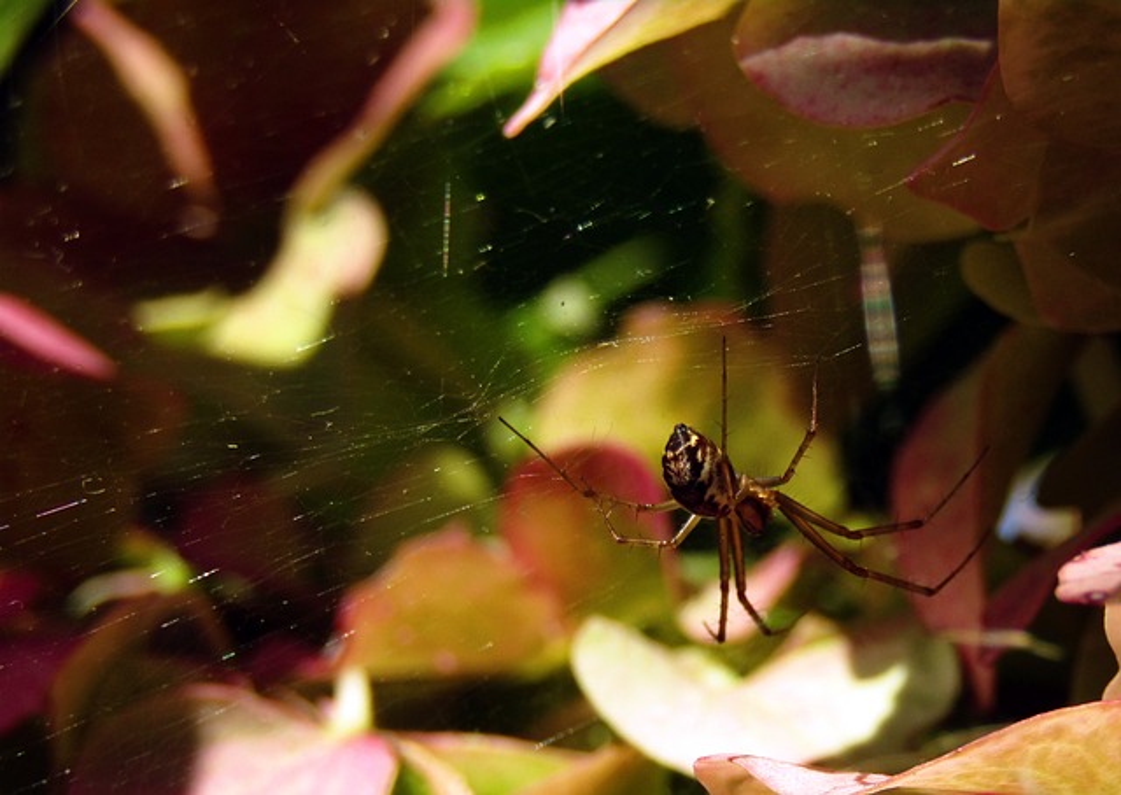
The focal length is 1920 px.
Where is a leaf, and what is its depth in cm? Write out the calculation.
Position in the image: (766, 699)
Edge pixels: (580, 685), (955, 692)
Size in pixels = √((955 − 580)² + (692 − 685)²) = 375 px
Actual size ≈ 1.7 cm
Distance from the camera = focal length × actual size ÷ size in pixels = 1920 × 1.7 ÷ 375 = 8.7 cm
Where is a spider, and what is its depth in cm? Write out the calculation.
Position in the image: (748, 508)
Edge pixels: (500, 421), (969, 561)
Size in pixels = √((969 − 500)² + (561 − 421)²) = 489 px
Actual size ≈ 2.5 cm
Distance from the camera = focal length × actual size ÷ size in pixels = 1920 × 2.5 ÷ 489 = 9.8 cm
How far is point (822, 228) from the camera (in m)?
0.089
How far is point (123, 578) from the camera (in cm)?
8.6
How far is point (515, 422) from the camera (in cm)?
9.1
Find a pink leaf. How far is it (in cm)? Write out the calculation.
Position in the image: (869, 76)
Edge pixels: (750, 77), (985, 74)
Size in pixels = √((985 − 750)² + (77 − 74)²) = 235 px
Actual size ≈ 1.0 cm
Distance from the camera = focal length × actual size ÷ size in pixels = 1920 × 1.0 ÷ 235 = 8.2 cm
